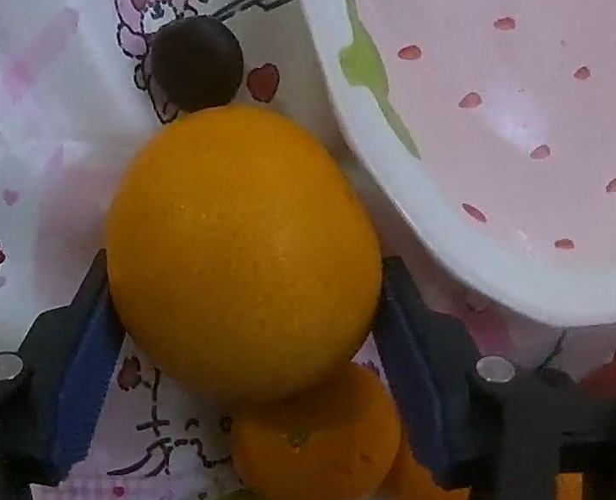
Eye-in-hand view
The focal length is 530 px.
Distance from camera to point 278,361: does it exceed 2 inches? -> Yes.
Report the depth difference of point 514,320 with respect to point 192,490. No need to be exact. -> 1 inch.
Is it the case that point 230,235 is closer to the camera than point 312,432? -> Yes.
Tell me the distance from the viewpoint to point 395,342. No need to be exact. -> 4 inches.
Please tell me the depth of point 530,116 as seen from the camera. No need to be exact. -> 6 inches.
